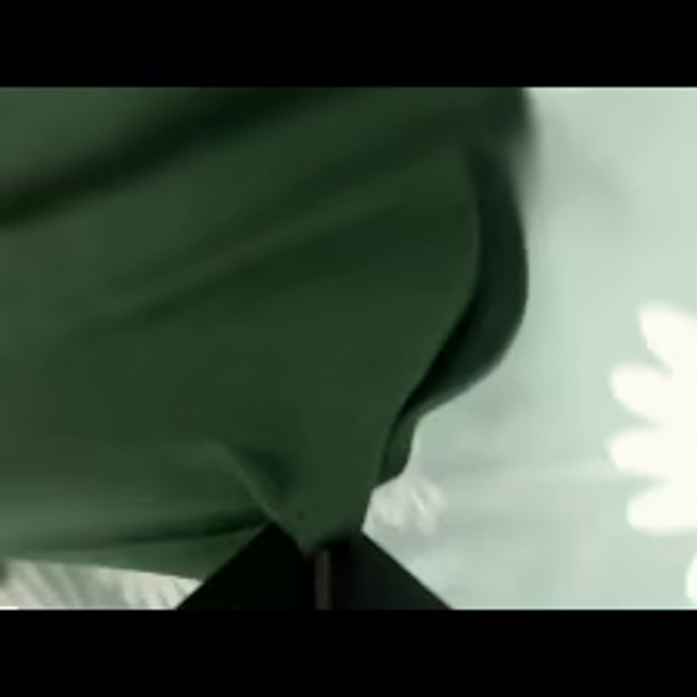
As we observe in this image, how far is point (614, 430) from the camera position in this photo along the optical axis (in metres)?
0.225

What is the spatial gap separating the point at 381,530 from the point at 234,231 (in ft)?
0.438

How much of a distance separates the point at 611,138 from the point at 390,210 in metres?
0.069

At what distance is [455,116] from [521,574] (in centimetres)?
16.2

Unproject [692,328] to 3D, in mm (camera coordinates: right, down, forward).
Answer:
(110, -17, 203)

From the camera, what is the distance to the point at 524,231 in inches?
8.71

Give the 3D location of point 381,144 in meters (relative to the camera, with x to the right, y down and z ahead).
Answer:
(0.025, -0.079, 0.231)

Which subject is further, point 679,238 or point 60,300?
point 60,300

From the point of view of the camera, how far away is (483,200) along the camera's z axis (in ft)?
0.740

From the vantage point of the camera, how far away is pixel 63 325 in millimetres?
290

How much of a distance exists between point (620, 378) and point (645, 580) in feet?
0.232

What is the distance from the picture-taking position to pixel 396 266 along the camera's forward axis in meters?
0.238

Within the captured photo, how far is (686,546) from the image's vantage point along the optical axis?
0.737 ft

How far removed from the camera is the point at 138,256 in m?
0.272

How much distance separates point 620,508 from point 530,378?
2.02 inches

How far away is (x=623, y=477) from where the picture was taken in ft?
0.750

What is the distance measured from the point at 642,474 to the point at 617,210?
0.083m

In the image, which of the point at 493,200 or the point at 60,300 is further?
the point at 60,300

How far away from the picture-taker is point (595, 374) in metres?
0.223

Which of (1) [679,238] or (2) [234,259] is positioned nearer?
(1) [679,238]

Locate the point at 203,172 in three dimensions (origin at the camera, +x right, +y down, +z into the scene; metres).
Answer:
(-0.035, -0.077, 0.254)
